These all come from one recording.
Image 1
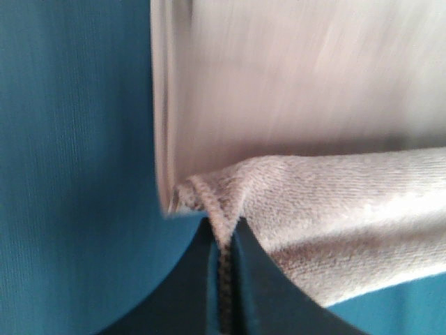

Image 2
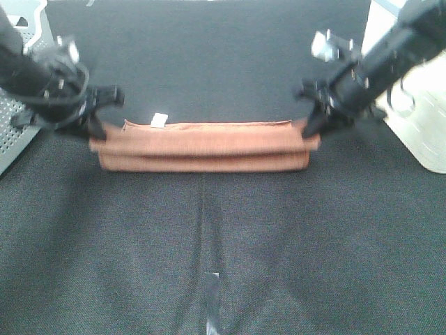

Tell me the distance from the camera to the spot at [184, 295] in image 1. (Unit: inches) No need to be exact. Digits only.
3
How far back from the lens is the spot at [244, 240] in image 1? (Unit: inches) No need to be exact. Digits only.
4
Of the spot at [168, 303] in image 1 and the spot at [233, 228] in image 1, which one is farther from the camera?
spot at [233, 228] in image 1
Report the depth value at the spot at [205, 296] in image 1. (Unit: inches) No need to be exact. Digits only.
3
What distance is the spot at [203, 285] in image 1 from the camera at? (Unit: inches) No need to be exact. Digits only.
3
